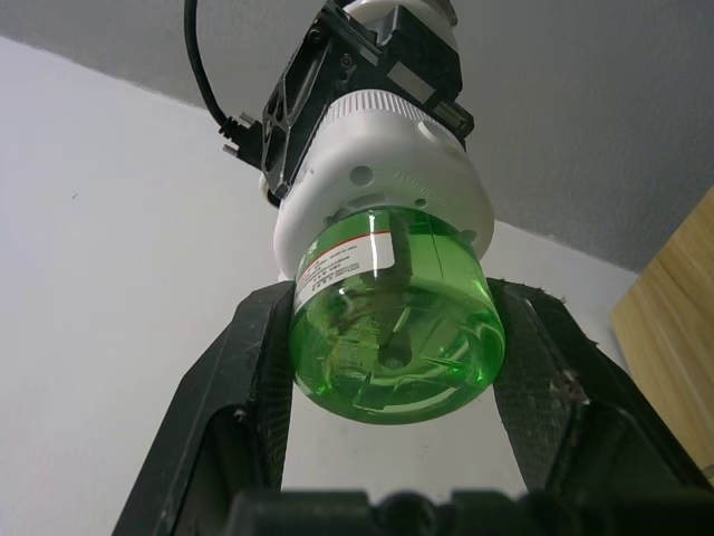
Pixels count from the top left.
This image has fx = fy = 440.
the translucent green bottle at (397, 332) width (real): 3.7 cm
